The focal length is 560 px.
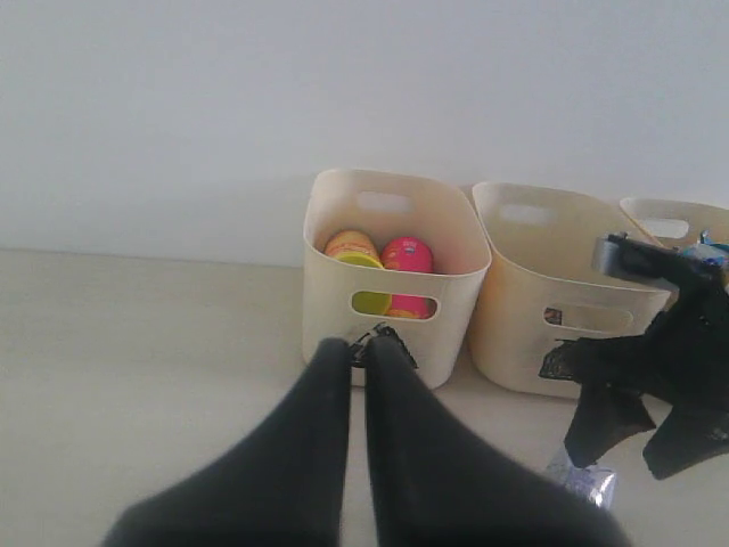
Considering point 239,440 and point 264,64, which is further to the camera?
point 264,64

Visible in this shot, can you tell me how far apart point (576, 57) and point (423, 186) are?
22.2 cm

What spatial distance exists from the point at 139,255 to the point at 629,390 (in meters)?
0.58

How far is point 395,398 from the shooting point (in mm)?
89

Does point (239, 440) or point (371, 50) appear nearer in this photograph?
point (239, 440)

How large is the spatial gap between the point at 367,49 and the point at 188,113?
0.700 feet

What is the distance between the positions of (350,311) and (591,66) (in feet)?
1.31

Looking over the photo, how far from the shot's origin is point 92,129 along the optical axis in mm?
640

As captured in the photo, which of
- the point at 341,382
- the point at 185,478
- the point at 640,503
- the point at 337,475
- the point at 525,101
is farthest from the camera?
the point at 525,101

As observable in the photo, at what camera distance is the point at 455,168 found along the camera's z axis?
0.70m

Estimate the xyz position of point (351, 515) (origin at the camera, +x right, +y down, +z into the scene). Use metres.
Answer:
(-0.008, 0.203, 0.429)

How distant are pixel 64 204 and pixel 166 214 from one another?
0.12 metres

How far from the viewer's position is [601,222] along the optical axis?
68.5 cm

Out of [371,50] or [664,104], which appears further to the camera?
[664,104]

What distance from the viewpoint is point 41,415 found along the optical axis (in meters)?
0.48

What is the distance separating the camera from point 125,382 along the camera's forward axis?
20.54 inches

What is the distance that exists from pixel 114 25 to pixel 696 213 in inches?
28.58

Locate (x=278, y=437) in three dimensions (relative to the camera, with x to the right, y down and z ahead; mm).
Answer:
(-11, 26, 76)

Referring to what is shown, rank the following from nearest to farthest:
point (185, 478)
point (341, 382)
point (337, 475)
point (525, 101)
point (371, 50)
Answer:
point (337, 475), point (341, 382), point (185, 478), point (371, 50), point (525, 101)

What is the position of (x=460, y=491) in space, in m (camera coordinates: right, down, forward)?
(0.011, 0.026, 0.061)

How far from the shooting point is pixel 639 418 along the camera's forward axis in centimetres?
36.6

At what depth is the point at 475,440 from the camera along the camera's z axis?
0.08 metres

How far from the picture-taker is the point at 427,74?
633 mm
